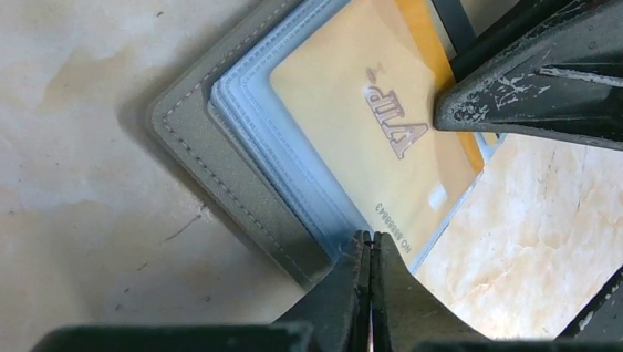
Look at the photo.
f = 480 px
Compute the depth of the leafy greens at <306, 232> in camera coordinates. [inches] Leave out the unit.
No leafy greens visible.

What's the camera's distance to the surface at <112, 292>, in inches? Leave out the unit.
4.6

Locate a gold card with one point.
<370, 116>

